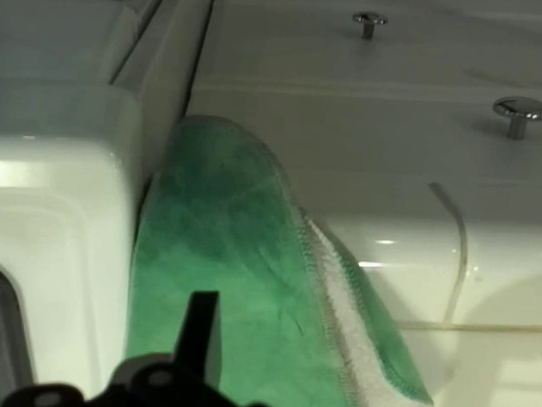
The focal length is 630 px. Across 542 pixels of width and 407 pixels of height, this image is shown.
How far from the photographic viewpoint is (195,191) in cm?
22.1

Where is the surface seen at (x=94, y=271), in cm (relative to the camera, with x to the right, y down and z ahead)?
(-6.4, 2.5, 22.9)

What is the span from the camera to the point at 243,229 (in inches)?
8.41

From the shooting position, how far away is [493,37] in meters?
0.579

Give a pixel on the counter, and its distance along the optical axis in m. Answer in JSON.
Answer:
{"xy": [485, 391], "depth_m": 0.258}

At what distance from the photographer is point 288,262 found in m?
0.215

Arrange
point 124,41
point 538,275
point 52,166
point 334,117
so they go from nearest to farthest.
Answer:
point 52,166
point 538,275
point 124,41
point 334,117

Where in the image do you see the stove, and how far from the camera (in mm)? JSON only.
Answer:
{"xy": [4, 211], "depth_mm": 218}

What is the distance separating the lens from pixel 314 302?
0.224 metres

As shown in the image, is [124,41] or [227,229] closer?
[227,229]

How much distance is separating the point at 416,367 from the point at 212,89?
0.215m

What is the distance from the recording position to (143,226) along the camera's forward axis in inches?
8.83

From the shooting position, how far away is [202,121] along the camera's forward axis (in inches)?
9.34

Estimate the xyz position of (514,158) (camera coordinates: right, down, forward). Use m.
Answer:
(0.119, -0.022, 0.310)

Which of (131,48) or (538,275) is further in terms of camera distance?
(131,48)

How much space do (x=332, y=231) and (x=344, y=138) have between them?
0.095 meters

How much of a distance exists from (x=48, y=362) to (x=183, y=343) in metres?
0.145

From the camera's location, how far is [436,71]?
0.456m

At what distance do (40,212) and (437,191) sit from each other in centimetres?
15.4
